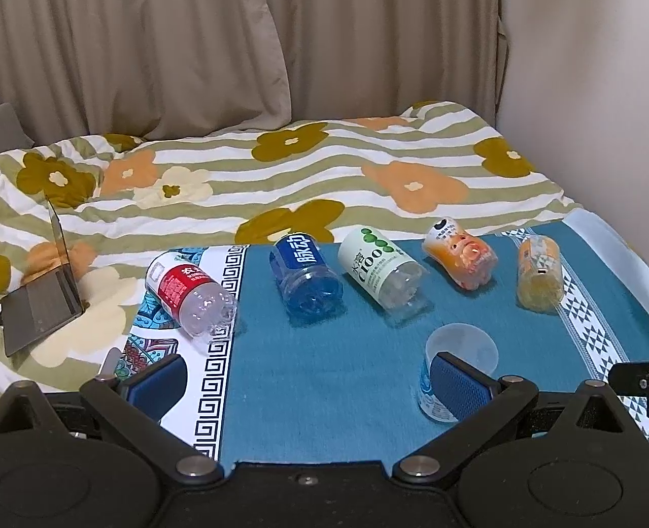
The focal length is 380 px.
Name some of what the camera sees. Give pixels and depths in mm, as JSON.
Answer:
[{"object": "half-open laptop", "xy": [45, 300], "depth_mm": 702}, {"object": "bed", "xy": [316, 173], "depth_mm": 999}, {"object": "cup", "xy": [468, 339], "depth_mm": 301}, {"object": "tabletop", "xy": [316, 401], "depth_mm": 338}]

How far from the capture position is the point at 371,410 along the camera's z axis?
0.33 meters

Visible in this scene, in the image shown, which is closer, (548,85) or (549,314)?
(549,314)

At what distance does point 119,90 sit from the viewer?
130.0 cm

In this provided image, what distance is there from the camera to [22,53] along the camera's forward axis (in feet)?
3.32

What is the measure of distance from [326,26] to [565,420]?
1.53m

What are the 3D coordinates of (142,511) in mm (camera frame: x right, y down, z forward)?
(-28, 38, 44)

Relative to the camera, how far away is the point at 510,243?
1.657 feet

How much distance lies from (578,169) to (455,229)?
2.959 feet

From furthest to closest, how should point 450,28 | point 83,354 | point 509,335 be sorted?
1. point 450,28
2. point 83,354
3. point 509,335

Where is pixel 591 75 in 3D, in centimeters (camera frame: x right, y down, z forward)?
(80.6, -56.4, 81.7)

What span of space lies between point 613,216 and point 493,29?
0.86m

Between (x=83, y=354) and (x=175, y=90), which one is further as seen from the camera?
(x=175, y=90)

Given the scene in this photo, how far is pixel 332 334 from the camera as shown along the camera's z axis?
1.313 ft

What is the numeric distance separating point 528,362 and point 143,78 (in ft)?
5.31

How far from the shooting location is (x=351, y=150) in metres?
1.07

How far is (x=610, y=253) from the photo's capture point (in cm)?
45.0

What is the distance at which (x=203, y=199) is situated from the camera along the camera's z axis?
100.8 centimetres
